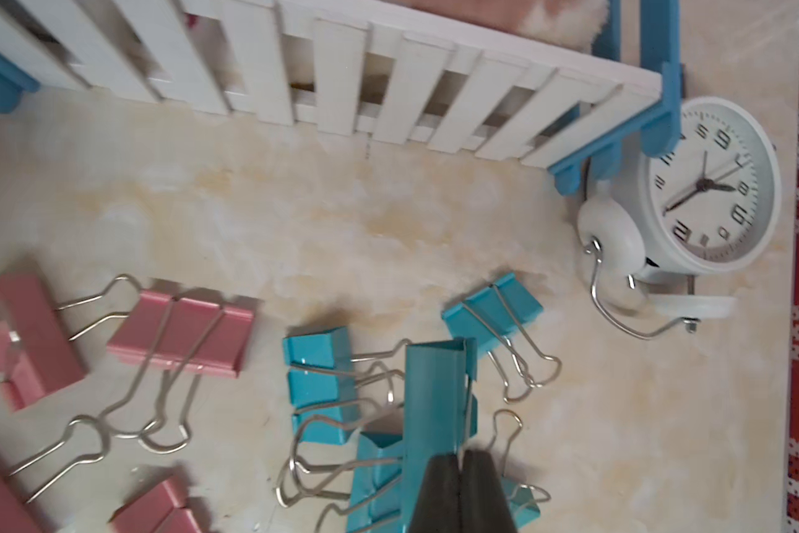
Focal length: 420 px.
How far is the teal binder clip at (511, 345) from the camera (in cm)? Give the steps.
Real size ~ 7.0 cm
Opposite edges: (478, 291), (537, 387)
Apparent size = sqrt((537 - 478)**2 + (387 - 291)**2) = 113 px
Distance from the camera = focal length * real size / apparent size = 420 * 7.0 / 113 = 26.0 cm
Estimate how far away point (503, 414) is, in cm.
25.2
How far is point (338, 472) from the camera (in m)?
0.22
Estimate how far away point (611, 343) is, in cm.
28.1
